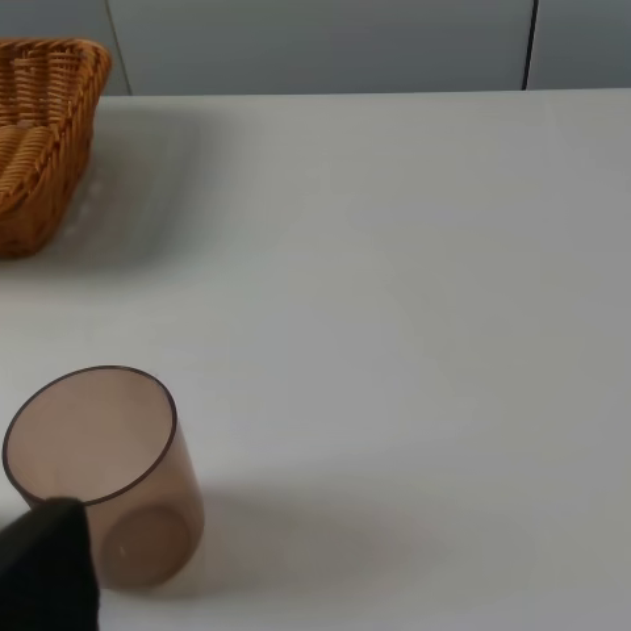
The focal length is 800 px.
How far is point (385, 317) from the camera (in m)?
0.490
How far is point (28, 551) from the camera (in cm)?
10.6
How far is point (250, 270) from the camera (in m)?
0.517
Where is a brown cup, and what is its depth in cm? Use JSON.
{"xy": [103, 472], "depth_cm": 38.8}
